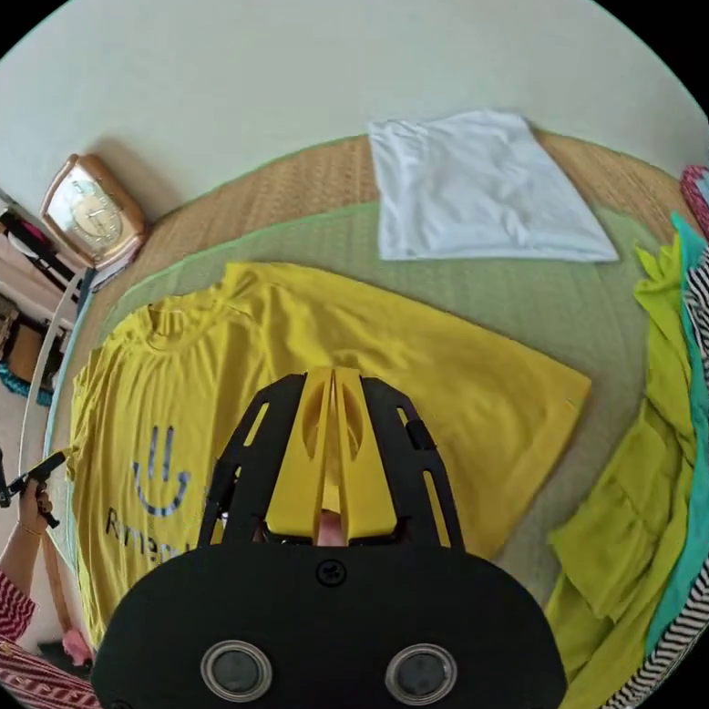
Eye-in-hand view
| camera distance the point at (160,394) minus the point at (545,280) | 8.4 cm |
| the point at (360,570) distance from the point at (218,237) | 57.0 cm |
| the point at (415,185) distance to camera | 30.2 cm |
| real distance the point at (415,185) to the point at (183,374) | 42.6 cm |
| the point at (272,198) depth (from camera) | 44.5 cm |
| camera distance the point at (218,237) minus the point at (360,570) | 40.7 cm |
| distance between the point at (160,394) and the point at (272,198) | 42.1 cm |
| the point at (183,374) depth value | 33.0 cm |
